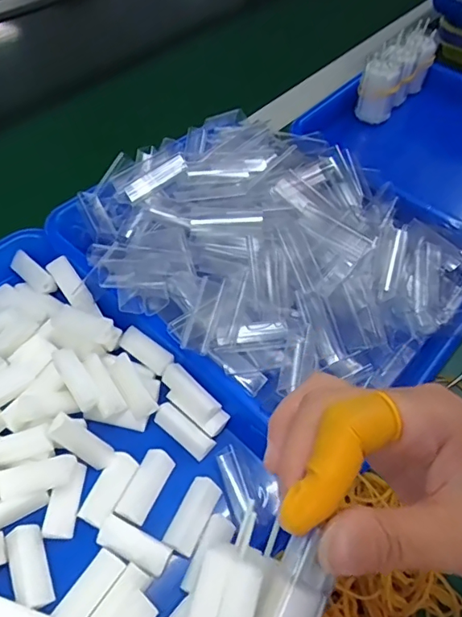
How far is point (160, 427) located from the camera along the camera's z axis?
0.354 m

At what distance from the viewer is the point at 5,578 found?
11.49 inches

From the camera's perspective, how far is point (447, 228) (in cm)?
43.3

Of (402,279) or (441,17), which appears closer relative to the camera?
(402,279)

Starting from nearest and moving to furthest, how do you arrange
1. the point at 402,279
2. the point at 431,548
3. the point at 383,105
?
the point at 431,548, the point at 402,279, the point at 383,105

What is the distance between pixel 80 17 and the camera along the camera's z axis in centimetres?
180.0

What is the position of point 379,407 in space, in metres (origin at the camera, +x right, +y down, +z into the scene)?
(0.055, 0.037, 0.181)

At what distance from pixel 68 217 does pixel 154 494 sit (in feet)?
0.811

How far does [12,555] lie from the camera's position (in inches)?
11.52

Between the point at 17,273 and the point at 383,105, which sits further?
the point at 383,105

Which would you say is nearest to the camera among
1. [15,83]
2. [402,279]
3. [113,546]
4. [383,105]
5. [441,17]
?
[113,546]

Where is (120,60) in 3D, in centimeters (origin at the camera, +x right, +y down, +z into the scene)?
(-47.1, -105.3, 208.5)

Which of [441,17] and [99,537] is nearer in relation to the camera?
[99,537]

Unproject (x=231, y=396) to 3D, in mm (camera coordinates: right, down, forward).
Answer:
(0, 63, 349)

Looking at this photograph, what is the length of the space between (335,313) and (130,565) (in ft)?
0.713

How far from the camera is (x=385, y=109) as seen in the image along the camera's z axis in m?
0.553

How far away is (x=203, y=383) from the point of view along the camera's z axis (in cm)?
35.7

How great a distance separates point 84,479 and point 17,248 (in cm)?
20.5

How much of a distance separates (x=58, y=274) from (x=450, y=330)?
1.066 ft

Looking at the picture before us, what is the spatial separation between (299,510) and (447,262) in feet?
1.089

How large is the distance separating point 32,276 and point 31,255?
0.021 m

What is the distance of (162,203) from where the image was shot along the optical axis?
419 mm

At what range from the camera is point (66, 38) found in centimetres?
180.0
